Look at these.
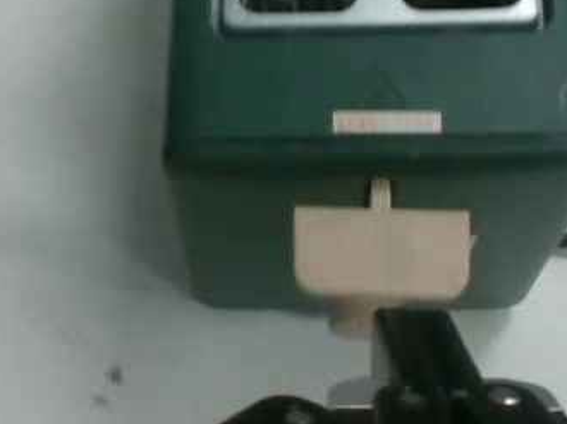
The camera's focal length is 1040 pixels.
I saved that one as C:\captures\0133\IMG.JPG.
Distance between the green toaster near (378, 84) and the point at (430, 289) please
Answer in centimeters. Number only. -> 5.9
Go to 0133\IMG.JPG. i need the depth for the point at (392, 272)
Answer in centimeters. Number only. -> 29.6
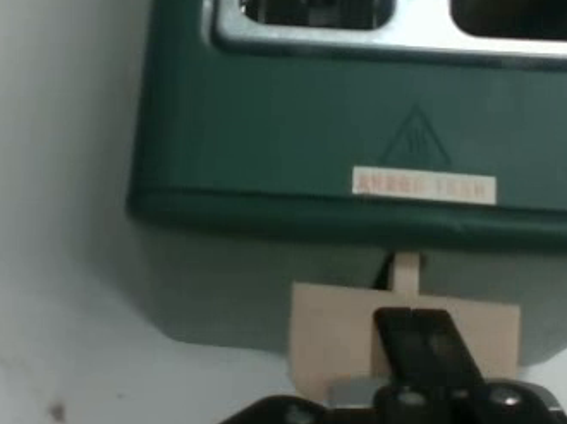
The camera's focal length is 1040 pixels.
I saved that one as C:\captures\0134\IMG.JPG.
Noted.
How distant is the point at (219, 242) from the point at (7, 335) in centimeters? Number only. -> 17.5
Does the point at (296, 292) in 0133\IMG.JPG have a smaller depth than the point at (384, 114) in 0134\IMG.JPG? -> nope
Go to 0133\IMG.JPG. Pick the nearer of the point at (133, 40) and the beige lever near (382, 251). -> beige lever near (382, 251)
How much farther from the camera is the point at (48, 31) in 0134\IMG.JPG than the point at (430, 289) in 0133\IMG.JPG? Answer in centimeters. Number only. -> 11.9
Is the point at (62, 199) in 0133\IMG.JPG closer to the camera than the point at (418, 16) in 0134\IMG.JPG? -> nope
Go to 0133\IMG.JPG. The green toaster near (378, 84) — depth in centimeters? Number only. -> 29.2
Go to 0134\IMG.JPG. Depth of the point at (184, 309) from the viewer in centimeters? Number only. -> 31.1
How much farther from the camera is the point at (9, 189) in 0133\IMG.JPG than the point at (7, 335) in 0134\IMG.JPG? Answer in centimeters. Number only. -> 9.1
